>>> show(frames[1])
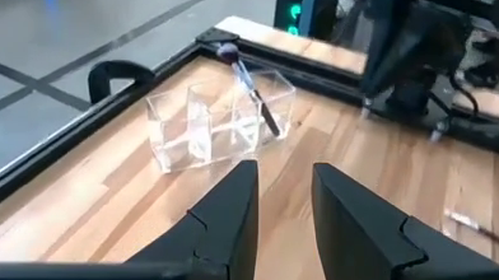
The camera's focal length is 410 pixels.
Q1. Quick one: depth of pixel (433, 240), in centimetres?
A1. 6.7

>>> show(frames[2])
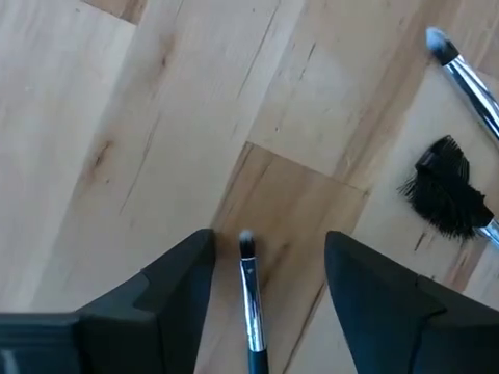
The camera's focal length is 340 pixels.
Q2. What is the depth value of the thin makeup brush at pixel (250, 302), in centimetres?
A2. 10.0

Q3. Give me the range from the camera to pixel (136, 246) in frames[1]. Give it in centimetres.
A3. 43.1

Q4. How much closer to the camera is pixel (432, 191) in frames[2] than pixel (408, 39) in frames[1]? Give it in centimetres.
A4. 19.8

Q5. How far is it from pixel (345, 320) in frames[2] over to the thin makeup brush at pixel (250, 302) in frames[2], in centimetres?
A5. 2.7

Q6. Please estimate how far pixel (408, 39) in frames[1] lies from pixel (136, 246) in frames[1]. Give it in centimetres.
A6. 32.4

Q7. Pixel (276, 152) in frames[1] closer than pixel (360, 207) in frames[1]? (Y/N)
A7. N

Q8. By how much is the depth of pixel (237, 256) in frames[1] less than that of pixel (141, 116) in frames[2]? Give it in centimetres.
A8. 3.2

